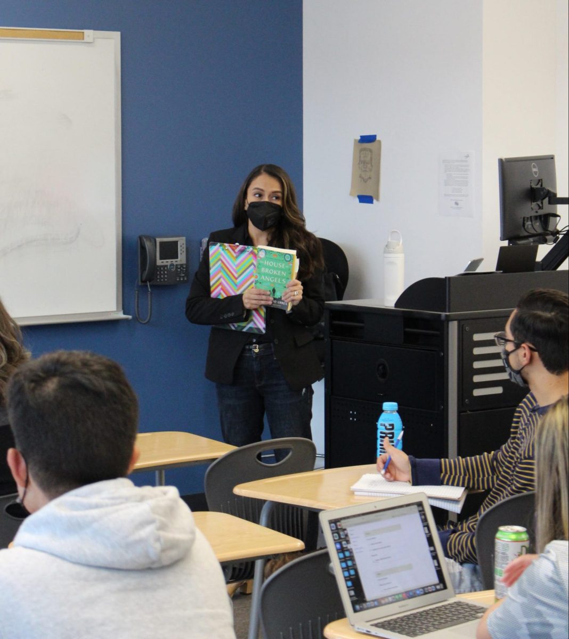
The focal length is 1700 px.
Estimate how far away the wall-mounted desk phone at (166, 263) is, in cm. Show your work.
Opposite edges: (163, 237), (163, 286)
Physical size parallel to the image plane ≈ 25.2 cm
Apparent size = 286 - 237 = 49 px
Distance from the camera = focal length × physical size / apparent size = 1700 × 25.2 / 49 = 874.3 cm
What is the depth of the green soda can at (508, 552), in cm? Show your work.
Opposite edges: (505, 525), (503, 597)
Physical size parallel to the image plane ≈ 14.6 cm
Apparent size = √((505 - 503)² + (597 - 525)²) = 72 px
Distance from the camera = focal length × physical size / apparent size = 1700 × 14.6 / 72 = 344.7 cm
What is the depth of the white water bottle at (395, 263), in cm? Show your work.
Opposite edges: (393, 230), (393, 306)
Physical size parallel to the image plane ≈ 30.6 cm
Apparent size = 306 - 230 = 76 px
Distance from the camera = focal length × physical size / apparent size = 1700 × 30.6 / 76 = 684.5 cm
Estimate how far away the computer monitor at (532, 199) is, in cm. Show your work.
Opposite edges: (529, 156), (529, 243)
Physical size parallel to the image plane ≈ 35.4 cm
Apparent size = 243 - 156 = 87 px
Distance from the camera = focal length × physical size / apparent size = 1700 × 35.4 / 87 = 691.7 cm
